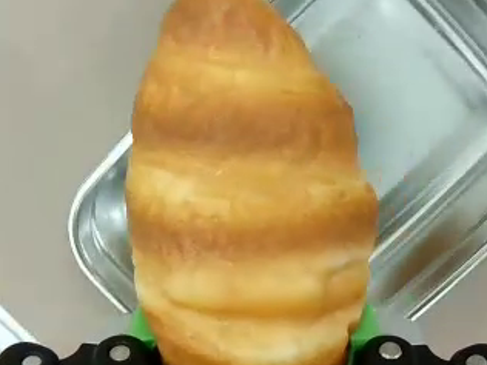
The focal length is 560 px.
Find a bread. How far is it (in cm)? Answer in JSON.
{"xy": [248, 202], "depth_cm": 9.7}
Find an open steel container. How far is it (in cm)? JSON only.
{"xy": [441, 68], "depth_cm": 23.8}
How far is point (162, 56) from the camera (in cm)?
10.7
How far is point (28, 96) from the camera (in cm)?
25.7
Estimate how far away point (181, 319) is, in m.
0.100
